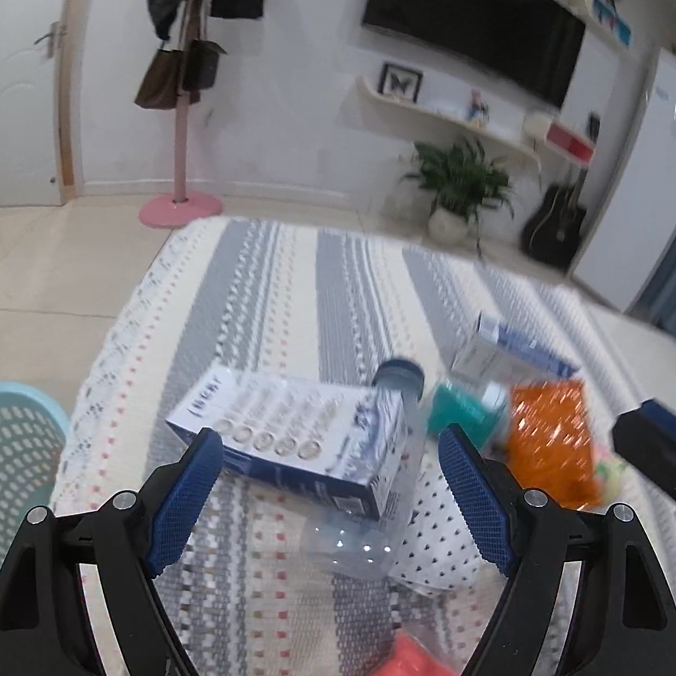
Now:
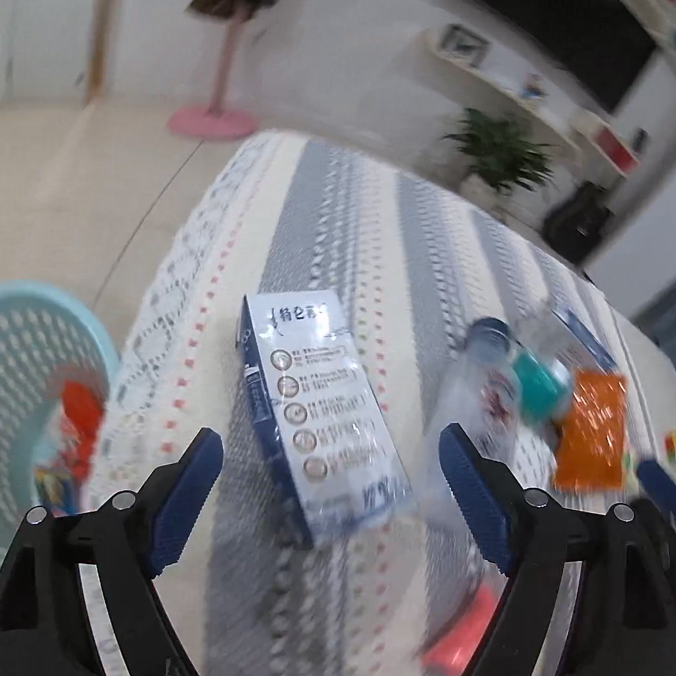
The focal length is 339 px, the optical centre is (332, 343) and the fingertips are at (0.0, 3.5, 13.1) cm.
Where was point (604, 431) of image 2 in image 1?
[562, 445]
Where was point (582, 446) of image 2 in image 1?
[536, 467]
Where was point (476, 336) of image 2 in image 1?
[381, 380]
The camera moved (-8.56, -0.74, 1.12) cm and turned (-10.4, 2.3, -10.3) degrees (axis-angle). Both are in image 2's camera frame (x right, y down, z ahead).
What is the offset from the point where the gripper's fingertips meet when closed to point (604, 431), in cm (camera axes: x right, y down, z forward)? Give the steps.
Same point in image 1: (562, 445)
Lens distortion: too large to triangulate
Depth by eye ≈ 21.7 cm
Right of the camera ≈ 23.8 cm
Down from the camera ≈ 7.7 cm
From the fingertips = (right, down, depth) − fingertips = (23.8, 7.7, 21.7) − (0.0, 3.5, 13.1) = (23.8, 4.2, 8.6) cm
If I closed now, would that point be between the fingertips? no
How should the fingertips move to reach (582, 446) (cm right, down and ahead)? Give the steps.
Same point in image 1: (536, 467)
Lens distortion: too large to triangulate
Depth by eye ≈ 22.6 cm
Right of the camera ≈ 21.9 cm
Down from the camera ≈ 9.0 cm
From the fingertips = (right, down, depth) − fingertips = (21.9, 9.0, 22.6) − (0.0, 3.5, 13.1) = (21.9, 5.5, 9.5) cm
If I closed now, would that point be between the fingertips? no
